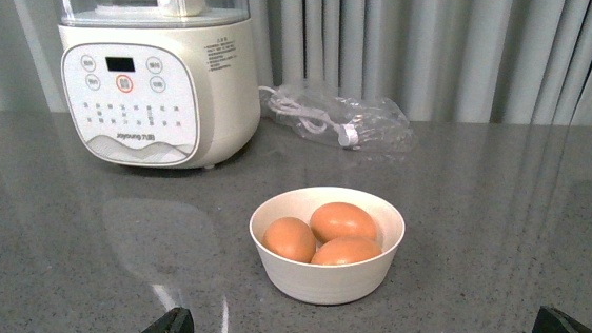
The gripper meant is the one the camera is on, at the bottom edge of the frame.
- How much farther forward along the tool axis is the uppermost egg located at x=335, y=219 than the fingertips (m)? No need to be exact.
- Roughly 0.23 meters ahead of the tips.
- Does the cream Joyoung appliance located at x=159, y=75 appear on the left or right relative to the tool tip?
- Left, judging by the image.
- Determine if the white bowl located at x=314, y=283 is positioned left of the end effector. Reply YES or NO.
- YES
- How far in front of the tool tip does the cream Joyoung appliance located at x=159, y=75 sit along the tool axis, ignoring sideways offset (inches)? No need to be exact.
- About 15 inches along the axis.
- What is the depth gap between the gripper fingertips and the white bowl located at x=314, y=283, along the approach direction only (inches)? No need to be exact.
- Approximately 6 inches.
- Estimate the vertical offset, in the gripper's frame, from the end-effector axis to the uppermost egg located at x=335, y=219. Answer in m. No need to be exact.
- Move 0.10 meters down.
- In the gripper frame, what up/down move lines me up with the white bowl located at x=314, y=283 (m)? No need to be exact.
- Go 0.11 meters down.
